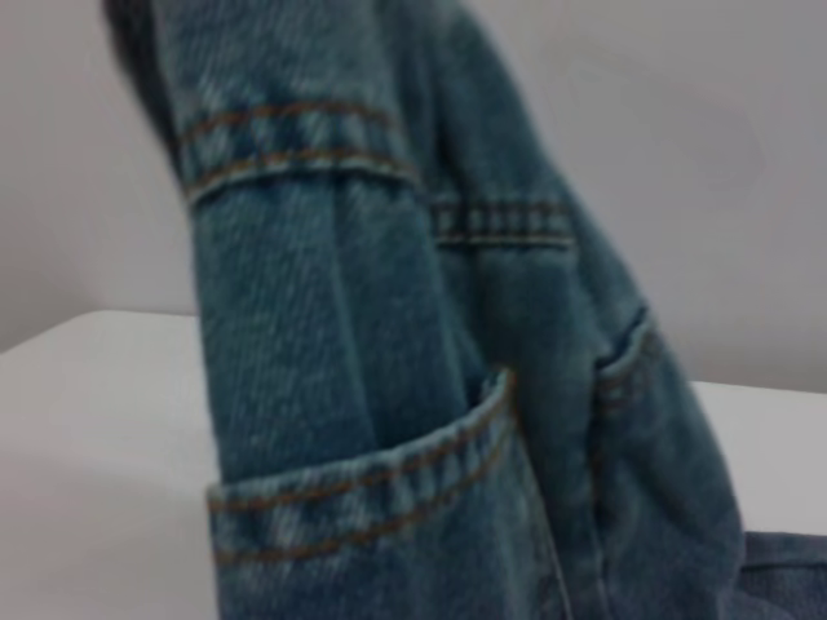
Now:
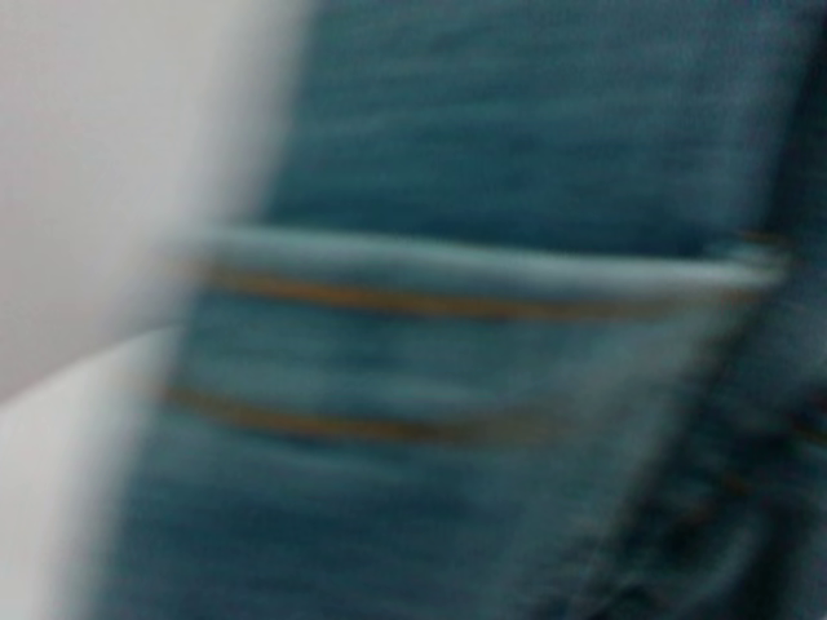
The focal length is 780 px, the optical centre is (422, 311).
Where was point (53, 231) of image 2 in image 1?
[15, 208]
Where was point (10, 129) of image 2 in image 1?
out of view
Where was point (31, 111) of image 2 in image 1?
out of view
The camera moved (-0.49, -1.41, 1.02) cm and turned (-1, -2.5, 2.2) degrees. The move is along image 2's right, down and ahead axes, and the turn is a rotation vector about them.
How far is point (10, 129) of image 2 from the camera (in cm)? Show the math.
In image 1: out of view, so can't triangulate
Depth by eye ≈ 50.9 cm
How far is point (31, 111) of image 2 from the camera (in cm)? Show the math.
In image 1: out of view, so can't triangulate
Depth by eye ≈ 50.7 cm
